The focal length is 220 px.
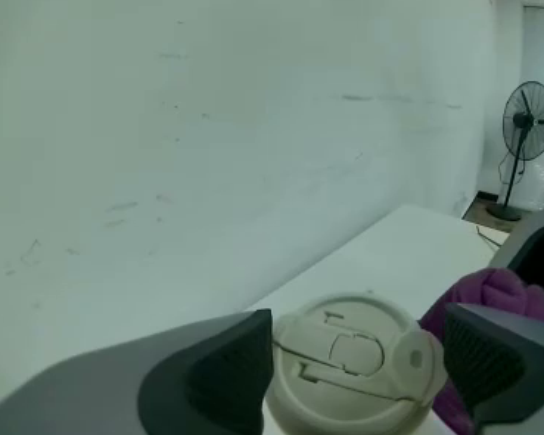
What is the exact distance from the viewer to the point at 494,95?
48.02 inches

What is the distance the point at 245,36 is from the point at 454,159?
1.176m

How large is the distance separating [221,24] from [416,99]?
599 millimetres

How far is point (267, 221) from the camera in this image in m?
0.394

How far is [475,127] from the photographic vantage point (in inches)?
40.62

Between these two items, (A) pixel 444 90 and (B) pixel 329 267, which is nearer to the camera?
(B) pixel 329 267

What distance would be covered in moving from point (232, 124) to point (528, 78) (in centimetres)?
275.6

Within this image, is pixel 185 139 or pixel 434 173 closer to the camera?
pixel 185 139

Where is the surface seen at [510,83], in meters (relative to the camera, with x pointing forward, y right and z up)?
(1.062, 2.120, 1.311)

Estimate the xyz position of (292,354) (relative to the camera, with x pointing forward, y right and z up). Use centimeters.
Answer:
(9.8, 0.6, -6.5)

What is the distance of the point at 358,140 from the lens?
1.494ft

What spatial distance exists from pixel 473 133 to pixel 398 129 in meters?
1.168

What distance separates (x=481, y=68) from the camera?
87.8 centimetres

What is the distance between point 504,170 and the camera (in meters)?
1.342

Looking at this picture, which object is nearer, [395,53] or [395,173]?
[395,53]

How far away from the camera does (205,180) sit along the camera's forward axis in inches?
12.62

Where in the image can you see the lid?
(339, 359)

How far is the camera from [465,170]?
108.8 cm

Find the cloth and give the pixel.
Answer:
(500, 297)
